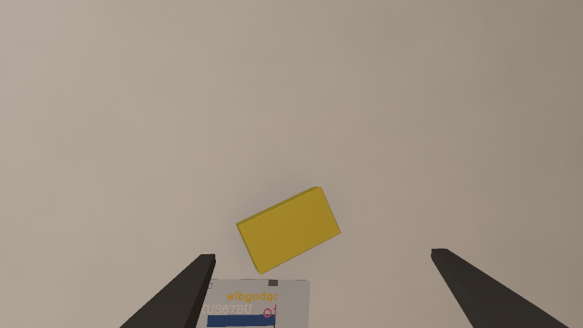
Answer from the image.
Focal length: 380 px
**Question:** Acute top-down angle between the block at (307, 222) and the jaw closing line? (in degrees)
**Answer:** 23 degrees

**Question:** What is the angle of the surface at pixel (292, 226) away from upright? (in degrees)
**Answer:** 90 degrees

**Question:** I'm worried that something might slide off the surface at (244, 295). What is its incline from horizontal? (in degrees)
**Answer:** 0 degrees

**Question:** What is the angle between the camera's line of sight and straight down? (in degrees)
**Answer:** 15 degrees

